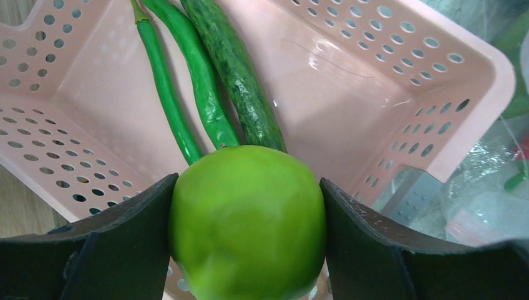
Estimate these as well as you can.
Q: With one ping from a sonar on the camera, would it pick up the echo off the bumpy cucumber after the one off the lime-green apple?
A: yes
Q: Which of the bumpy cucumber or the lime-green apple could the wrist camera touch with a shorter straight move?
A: the lime-green apple
